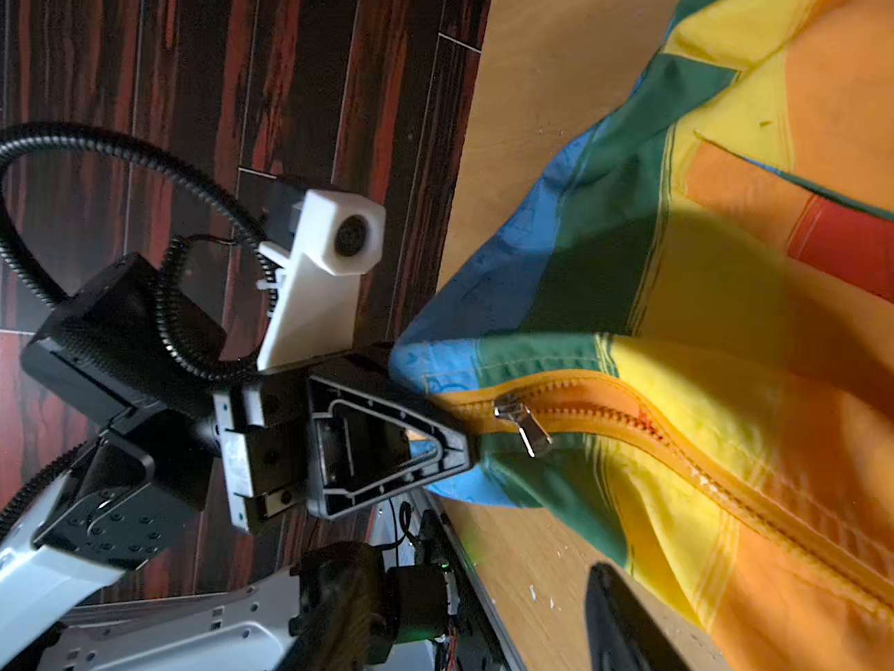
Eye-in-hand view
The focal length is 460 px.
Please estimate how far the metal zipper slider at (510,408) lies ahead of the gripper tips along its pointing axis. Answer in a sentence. Along where the gripper points, the separation between its tips and the metal zipper slider at (510,408) is 85 millimeters.
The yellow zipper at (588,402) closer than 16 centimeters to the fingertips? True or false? True.
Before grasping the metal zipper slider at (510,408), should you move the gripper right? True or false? True.
